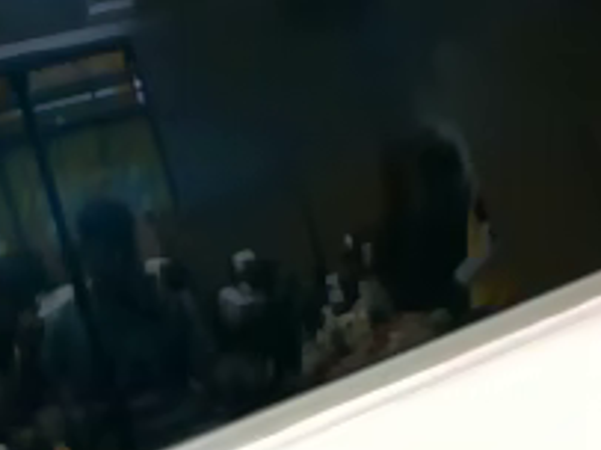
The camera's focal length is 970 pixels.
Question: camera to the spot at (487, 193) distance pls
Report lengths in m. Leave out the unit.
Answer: 0.960

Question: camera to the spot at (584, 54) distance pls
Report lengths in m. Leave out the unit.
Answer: 1.015

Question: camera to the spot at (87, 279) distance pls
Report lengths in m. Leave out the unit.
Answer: 0.828

